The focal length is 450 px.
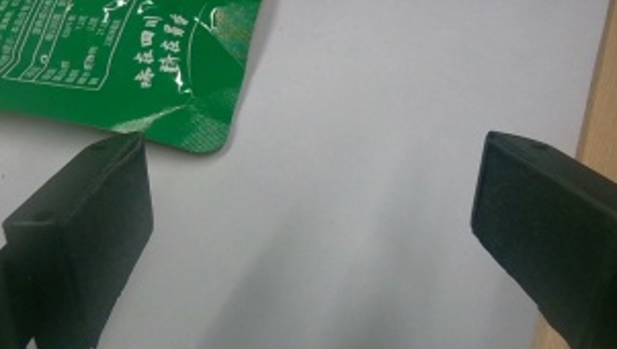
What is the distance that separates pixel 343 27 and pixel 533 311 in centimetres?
13.3

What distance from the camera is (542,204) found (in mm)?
85

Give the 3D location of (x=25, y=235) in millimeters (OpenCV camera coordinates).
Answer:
(-43, 9, 65)

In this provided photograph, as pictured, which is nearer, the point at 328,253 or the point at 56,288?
the point at 56,288

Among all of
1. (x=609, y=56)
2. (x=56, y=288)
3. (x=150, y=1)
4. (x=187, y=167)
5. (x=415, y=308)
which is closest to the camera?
(x=56, y=288)

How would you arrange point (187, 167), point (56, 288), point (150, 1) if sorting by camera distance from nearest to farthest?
point (56, 288), point (187, 167), point (150, 1)

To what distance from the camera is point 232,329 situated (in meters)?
0.123

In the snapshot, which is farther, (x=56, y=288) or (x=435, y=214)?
(x=435, y=214)

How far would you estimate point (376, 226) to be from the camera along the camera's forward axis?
0.472 ft

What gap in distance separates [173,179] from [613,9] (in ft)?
0.814

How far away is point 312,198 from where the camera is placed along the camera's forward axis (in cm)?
14.8

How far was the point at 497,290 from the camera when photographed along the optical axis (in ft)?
0.443

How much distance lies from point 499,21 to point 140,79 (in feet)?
0.524

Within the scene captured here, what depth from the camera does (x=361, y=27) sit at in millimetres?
199

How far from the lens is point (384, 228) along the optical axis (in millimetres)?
144

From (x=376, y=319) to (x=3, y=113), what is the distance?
15.1 centimetres

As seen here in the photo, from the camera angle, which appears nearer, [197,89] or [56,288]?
[56,288]

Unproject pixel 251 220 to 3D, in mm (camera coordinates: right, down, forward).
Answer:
(-19, 15, 142)

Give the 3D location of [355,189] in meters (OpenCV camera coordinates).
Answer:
(0.016, 0.005, 0.151)

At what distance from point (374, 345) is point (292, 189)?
2.16 inches

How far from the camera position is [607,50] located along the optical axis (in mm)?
229

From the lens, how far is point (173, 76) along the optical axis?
0.162 meters

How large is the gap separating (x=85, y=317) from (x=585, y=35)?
22.6 cm
